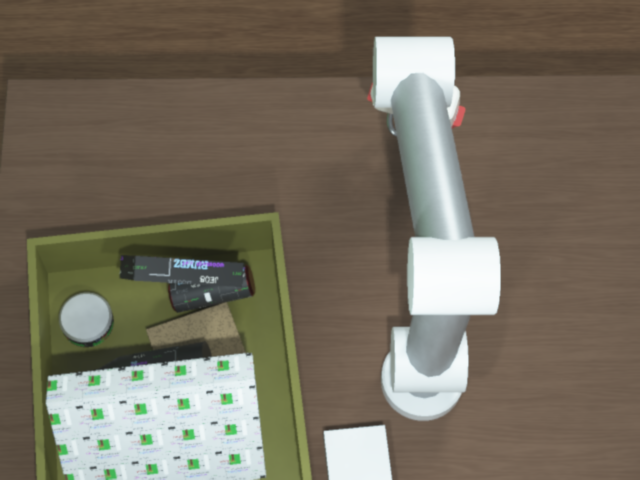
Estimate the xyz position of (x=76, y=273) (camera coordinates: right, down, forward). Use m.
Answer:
(-0.404, 0.056, 2.195)

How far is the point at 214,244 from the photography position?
217.2 centimetres

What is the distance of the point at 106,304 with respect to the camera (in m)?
2.138

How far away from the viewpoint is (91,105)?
7.627 ft

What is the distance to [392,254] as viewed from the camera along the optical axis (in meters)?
2.223

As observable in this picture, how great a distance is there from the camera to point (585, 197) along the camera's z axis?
7.455 ft

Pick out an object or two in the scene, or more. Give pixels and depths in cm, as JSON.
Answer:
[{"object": "can", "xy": [209, 294], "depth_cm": 211.3}]

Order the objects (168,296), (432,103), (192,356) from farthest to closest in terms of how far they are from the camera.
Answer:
(168,296)
(192,356)
(432,103)

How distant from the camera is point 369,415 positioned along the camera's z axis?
2112mm

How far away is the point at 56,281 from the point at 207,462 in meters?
0.445

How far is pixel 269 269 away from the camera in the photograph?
220.5 centimetres

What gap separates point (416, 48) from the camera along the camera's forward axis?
1865 millimetres

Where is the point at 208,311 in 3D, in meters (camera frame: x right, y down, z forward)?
(-0.180, 0.115, 2.133)

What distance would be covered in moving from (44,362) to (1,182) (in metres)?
0.375

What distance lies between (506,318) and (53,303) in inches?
29.36

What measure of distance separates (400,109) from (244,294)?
0.449m

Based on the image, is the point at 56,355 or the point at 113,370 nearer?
the point at 113,370

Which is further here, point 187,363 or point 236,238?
point 236,238
